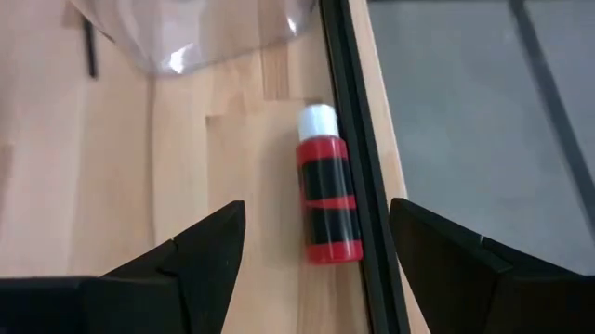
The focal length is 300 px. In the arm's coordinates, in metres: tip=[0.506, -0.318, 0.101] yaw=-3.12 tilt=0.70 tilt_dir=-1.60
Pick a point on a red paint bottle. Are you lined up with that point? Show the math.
Red paint bottle: pixel (329, 208)
Going straight down, the gripper lands at: (307, 240)
Error right in the picture ~ 0.012 m
Error up in the picture ~ 0.018 m
Picture right, in the arm's axes = (cos(yaw), sin(yaw)) = (cos(-3.12), sin(-3.12)) = (-1.000, -0.022)
Picture up, in the arm's axes = (-sin(yaw), cos(yaw)) = (0.022, -1.000)
Move = error right * picture right + error up * picture up = 0.012 * (-1.000, -0.022) + 0.018 * (0.022, -1.000) = (-0.012, -0.018) m
New position = tip + move = (0.506, -0.318) + (-0.012, -0.018) = (0.494, -0.336) m
Distance to move = sqrt((-0.012)**2 + (-0.018)**2) = 0.022 m
Lined up (within 0.02 m)? 0.022 >= 0.02, so no
